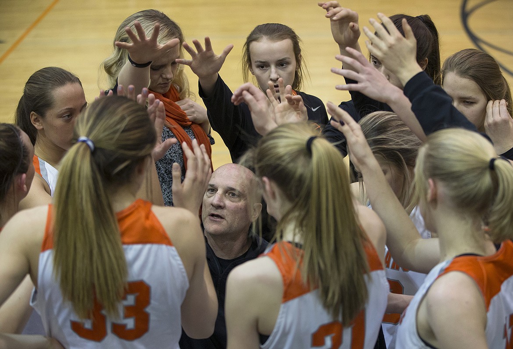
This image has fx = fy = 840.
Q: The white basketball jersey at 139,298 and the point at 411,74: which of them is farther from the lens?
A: the point at 411,74
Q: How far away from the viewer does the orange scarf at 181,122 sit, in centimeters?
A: approximately 312.7 centimeters
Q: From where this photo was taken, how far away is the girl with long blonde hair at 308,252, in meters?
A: approximately 1.796 meters
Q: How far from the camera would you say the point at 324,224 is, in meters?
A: approximately 1.798 meters
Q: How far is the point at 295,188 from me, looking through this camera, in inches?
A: approximately 72.1 inches
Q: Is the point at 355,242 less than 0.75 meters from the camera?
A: no
